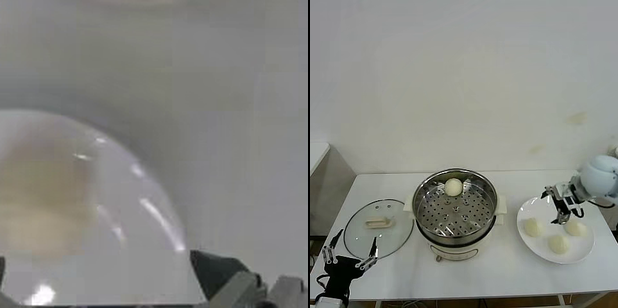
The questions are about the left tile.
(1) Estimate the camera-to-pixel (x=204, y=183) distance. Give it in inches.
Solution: ~18.3 inches
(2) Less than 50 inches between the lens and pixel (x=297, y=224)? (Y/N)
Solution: Y
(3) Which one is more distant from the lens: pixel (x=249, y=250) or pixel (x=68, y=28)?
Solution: pixel (x=249, y=250)
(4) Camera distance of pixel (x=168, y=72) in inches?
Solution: ~17.5 inches
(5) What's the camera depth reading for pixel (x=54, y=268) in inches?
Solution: ~15.0 inches
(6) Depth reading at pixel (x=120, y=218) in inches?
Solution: ~16.0 inches
